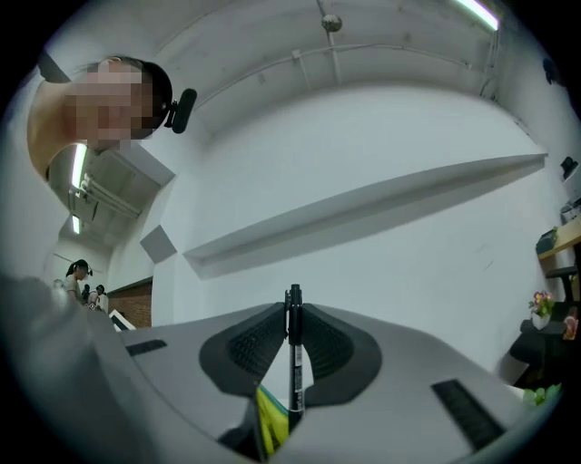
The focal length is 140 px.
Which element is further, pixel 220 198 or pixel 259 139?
pixel 259 139

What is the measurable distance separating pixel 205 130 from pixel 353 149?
1.84 m

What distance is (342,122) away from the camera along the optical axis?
715 mm

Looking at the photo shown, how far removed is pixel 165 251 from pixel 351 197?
1151 millimetres

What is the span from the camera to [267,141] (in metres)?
0.87

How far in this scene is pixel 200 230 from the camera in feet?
2.39

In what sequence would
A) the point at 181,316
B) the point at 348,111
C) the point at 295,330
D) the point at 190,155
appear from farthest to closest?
the point at 190,155
the point at 348,111
the point at 181,316
the point at 295,330

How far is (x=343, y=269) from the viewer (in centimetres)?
56.4

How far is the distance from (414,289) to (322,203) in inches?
21.03

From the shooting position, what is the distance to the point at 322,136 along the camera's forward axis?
708 millimetres

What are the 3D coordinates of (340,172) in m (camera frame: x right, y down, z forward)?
(0.212, -0.277, 0.562)

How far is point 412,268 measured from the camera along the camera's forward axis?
0.47 metres

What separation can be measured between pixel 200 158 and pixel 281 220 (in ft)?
4.36

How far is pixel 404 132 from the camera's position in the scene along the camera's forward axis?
0.54 m

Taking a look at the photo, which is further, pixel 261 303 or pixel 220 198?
pixel 220 198

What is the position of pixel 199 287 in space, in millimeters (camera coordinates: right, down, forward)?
(-613, 347, 762)

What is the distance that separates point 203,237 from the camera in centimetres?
69.1
